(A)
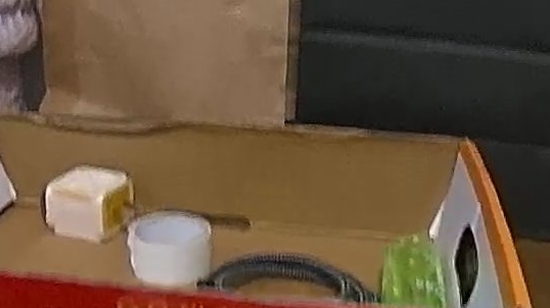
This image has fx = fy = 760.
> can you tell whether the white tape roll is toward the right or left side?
Left
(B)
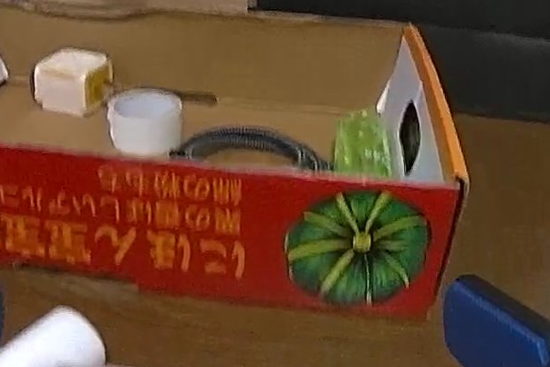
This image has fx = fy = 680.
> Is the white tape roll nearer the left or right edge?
Left
